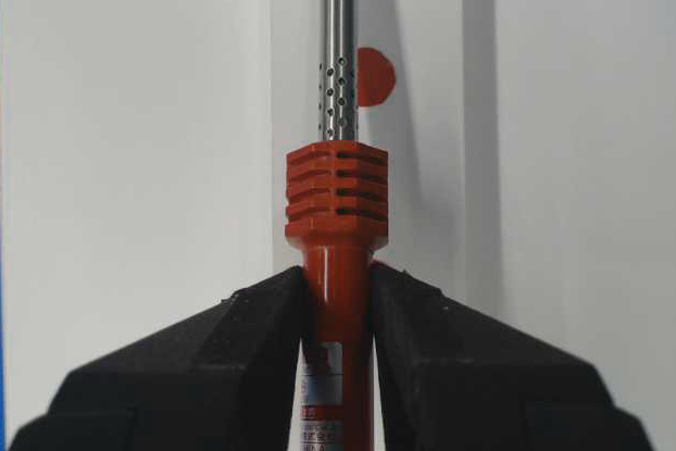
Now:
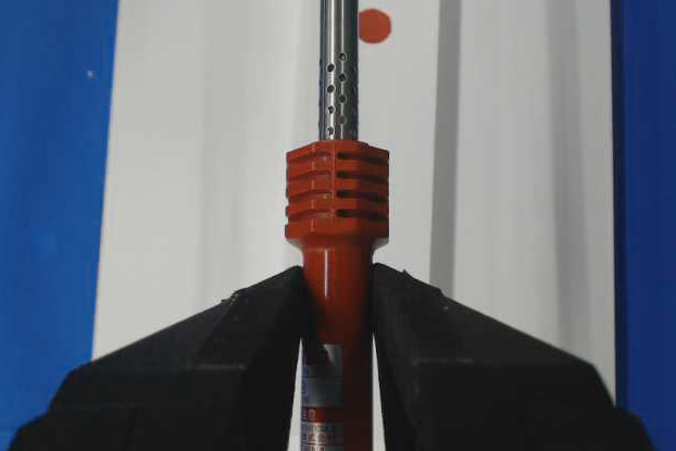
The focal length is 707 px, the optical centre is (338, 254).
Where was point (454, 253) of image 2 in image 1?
[495, 189]
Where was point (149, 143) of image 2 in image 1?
[54, 64]
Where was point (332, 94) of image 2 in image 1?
moved
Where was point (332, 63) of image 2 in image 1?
moved
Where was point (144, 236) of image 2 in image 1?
[57, 195]
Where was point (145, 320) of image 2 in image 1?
[69, 312]
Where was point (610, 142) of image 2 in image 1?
out of view
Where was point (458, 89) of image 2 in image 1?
out of view
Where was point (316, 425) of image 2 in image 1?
moved
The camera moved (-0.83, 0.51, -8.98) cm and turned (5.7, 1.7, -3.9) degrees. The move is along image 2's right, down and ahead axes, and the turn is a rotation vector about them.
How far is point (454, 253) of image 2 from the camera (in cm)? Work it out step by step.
Match in image 1: (495, 189)
Lens distortion: small
With the camera's turn undone = (495, 189) rotated by (-5.7, -1.7, 3.9) degrees = (474, 270)
Parallax in x = 474 - 454 = 20 px
Pixels from centre = 474 - 338 = 136 px
Depth = (focal length * move right - pixels from centre * move ahead) / parallax = (707 * (-0.83) - 136 * (-8.98)) / 20 = (-586.81 - (-1221.28)) / 20 = 634.47 / 20 = 31.7 cm
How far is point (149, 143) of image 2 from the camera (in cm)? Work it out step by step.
Match in image 1: (54, 64)
Lens distortion: small
With the camera's turn undone = (54, 64) rotated by (-5.7, -1.7, 3.9) degrees = (47, 117)
Parallax in x = 47 - 149 = -102 px
Pixels from centre = 47 - 338 = -291 px
Depth = (focal length * move right - pixels from centre * move ahead) / parallax = (707 * (-0.83) - (-291) * (-8.98)) / (-102) = (-586.81 - 2613.18) / (-102) = -3199.99 / (-102) = 31.4 cm
